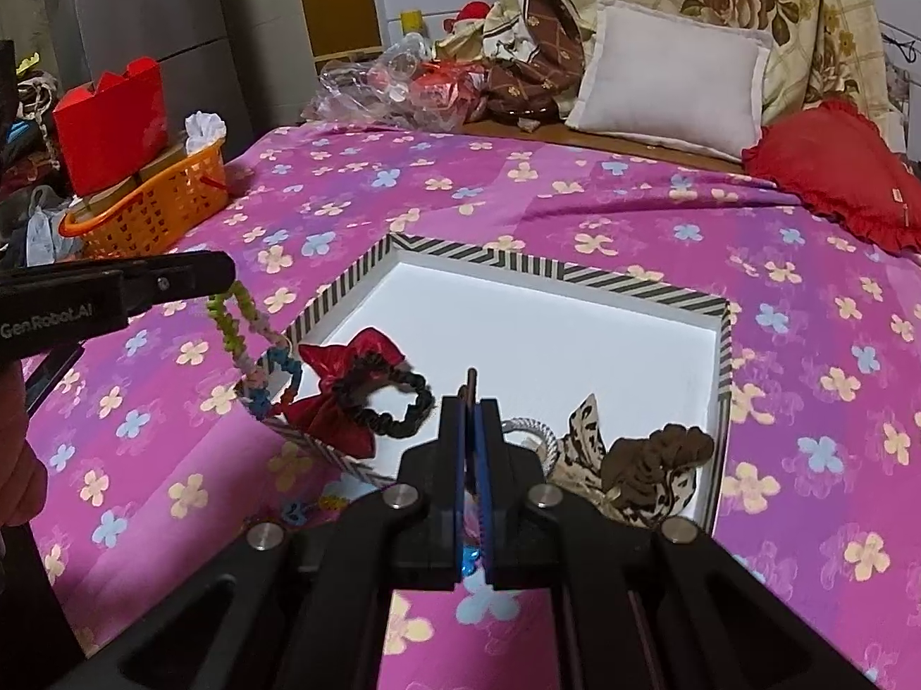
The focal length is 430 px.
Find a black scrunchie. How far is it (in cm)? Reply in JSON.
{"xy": [368, 368], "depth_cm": 30.3}
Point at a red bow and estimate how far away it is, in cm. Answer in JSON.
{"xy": [317, 415], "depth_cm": 28.3}
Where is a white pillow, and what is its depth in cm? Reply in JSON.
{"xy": [665, 79], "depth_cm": 71.8}
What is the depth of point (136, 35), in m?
0.862
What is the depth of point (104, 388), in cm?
34.7
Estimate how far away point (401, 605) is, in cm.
19.5
